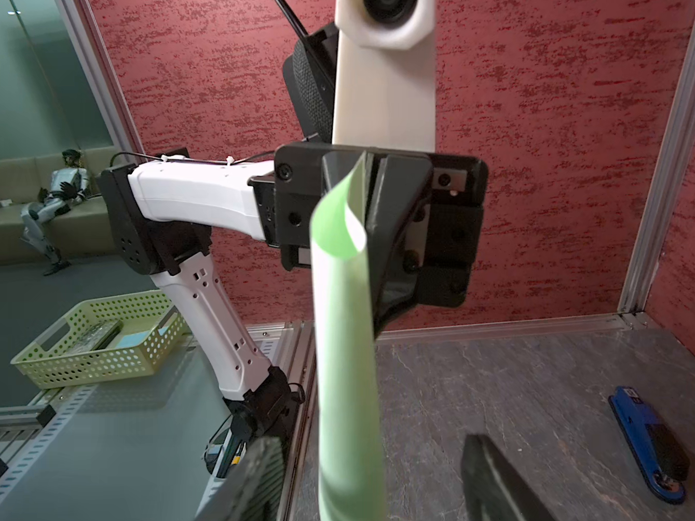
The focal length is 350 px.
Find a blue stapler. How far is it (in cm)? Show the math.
Pixel: (662, 457)
Edges: (633, 453), (671, 434)
Apparent size = √((671 − 633)² + (453 − 434)²) = 42 px
Real size ≈ 5.7 cm
Depth = focal length × real size ÷ apparent size = 350 × 5.7 ÷ 42 = 47.5 cm
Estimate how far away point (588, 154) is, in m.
0.667
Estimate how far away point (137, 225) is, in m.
0.381
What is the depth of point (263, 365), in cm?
51.3
